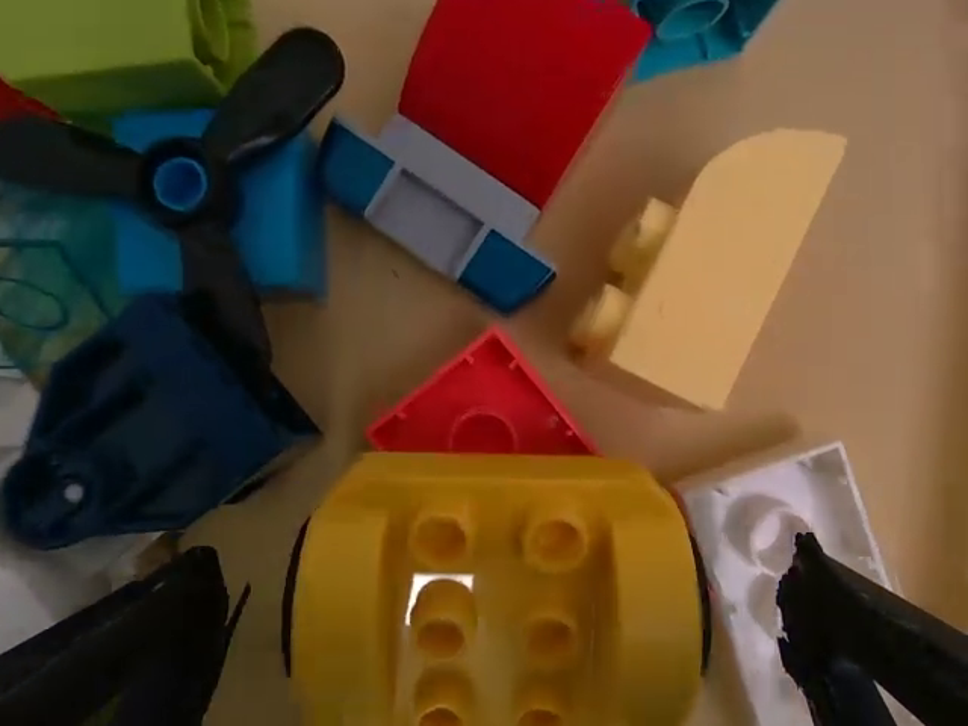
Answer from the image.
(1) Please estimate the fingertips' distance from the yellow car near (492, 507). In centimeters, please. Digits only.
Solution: 1.6
